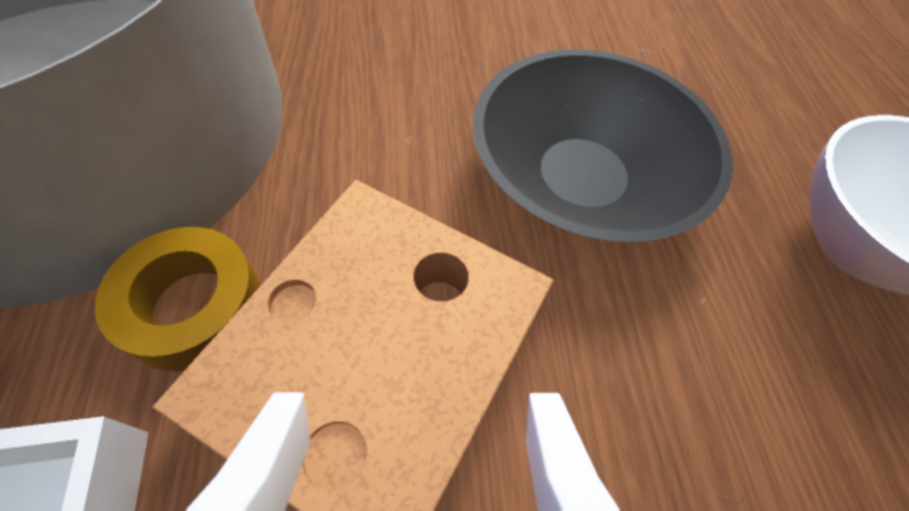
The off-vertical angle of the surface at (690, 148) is 48 degrees.
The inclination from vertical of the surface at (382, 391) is 90 degrees.
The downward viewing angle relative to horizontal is 60 degrees.
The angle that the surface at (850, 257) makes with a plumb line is 31 degrees.
